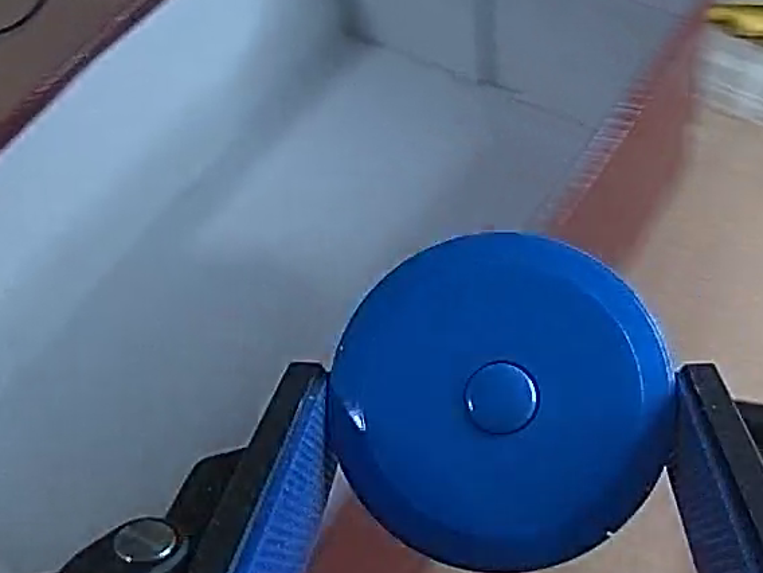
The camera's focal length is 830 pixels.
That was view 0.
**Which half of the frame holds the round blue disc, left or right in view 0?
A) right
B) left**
A) right

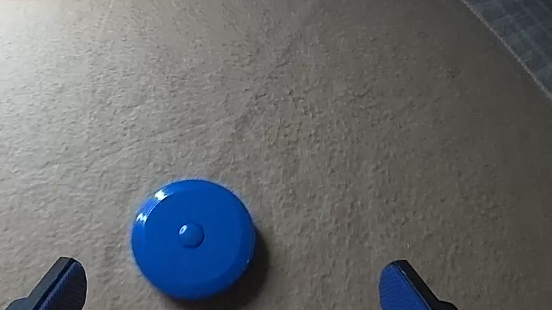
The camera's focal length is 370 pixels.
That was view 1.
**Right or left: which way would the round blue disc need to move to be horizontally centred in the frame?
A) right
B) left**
A) right

